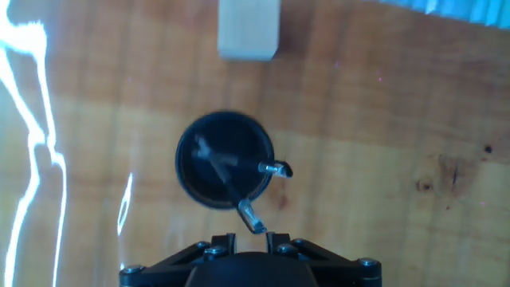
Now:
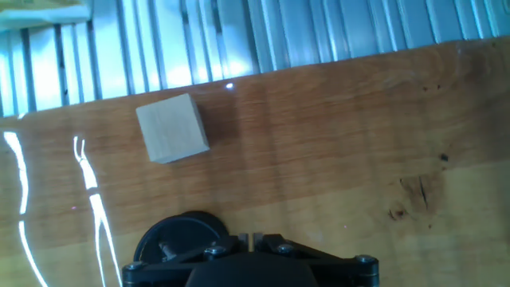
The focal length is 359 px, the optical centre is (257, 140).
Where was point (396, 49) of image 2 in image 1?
[487, 24]
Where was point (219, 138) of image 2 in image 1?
[284, 51]
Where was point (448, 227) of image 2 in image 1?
[463, 214]
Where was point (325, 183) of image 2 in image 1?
[369, 134]
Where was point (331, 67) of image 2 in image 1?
[421, 17]
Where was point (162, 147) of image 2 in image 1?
[234, 38]
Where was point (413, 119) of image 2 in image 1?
[477, 102]
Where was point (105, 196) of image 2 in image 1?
[149, 68]
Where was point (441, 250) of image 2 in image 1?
[449, 232]
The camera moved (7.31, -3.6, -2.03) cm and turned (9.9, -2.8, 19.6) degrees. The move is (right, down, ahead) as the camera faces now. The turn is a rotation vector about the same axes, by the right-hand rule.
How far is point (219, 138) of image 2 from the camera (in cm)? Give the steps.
In image 1: (284, 51)
Lens distortion: small
Without the rotation = (284, 51) rotated by (-9.9, 2.8, -19.6) degrees = (280, 107)
Shift in x = 280 - 219 = 61 px
Pixels from centre = 280 - 257 = 23 px
Depth = (focal length × move right - pixels from centre × move ahead) / shift = (359 × 7.31 - 23 × (-2.03)) / 61 = (2624.29 - (-46.69)) / 61 = 2670.98 / 61 = 43.8 cm
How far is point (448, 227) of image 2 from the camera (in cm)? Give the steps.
In image 1: (463, 214)
Lens distortion: small
Without the rotation = (463, 214) rotated by (-9.9, 2.8, -19.6) degrees = (519, 200)
Shift in x = 519 - 448 = 71 px
Pixels from centre = 519 - 257 = 262 px
Depth = (focal length × move right - pixels from centre × move ahead) / shift = (359 × 7.31 - 262 × (-2.03)) / 71 = (2624.29 - (-531.86)) / 71 = 3156.15 / 71 = 44.5 cm
